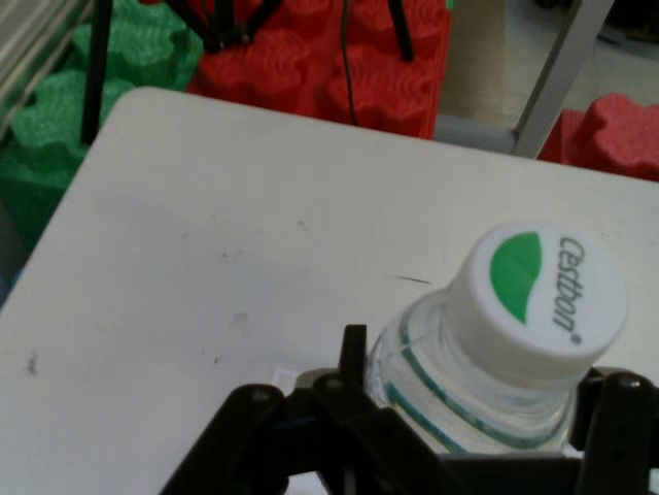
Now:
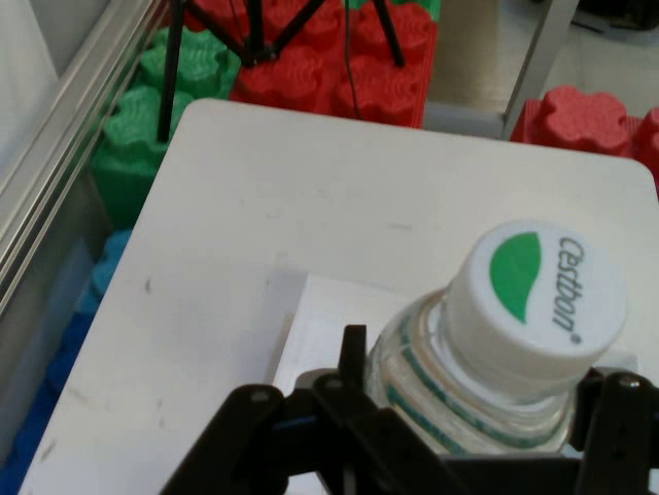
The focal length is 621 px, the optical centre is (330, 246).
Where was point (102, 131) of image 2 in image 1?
[9, 127]
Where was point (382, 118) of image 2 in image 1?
[383, 124]
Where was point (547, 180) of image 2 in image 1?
[617, 216]
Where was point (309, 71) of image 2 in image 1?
[291, 61]
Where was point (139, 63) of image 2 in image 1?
[71, 40]
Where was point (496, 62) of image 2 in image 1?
[504, 70]
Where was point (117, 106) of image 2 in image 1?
[34, 95]
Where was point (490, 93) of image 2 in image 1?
[498, 104]
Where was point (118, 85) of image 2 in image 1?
[38, 66]
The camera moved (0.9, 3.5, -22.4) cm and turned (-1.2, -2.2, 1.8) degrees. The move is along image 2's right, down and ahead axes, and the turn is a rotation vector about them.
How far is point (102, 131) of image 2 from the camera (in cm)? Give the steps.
Match in image 1: (9, 127)
Lens distortion: small
With the camera's turn undone = (9, 127) rotated by (1.2, 2.2, -1.8) degrees = (34, 125)
Shift in x = 34 - 102 = -68 px
Pixels from centre = 34 - 330 = -296 px
Depth = (focal length × move right - pixels from centre × move ahead) / shift = (621 × 0.9 - (-296) × (-22.4)) / (-68) = (558.9 - 6630.4) / (-68) = -6071.5 / (-68) = 89.3 cm
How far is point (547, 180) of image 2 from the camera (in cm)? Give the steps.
Match in image 1: (617, 216)
Lens distortion: small
With the camera's turn undone = (617, 216) rotated by (1.2, 2.2, -1.8) degrees = (646, 193)
Shift in x = 646 - 547 = 99 px
Pixels from centre = 646 - 330 = 316 px
Depth = (focal length × move right - pixels from centre × move ahead) / shift = (621 × 0.9 - 316 × (-22.4)) / 99 = (558.9 - (-7078.4)) / 99 = 7637.3 / 99 = 77.1 cm
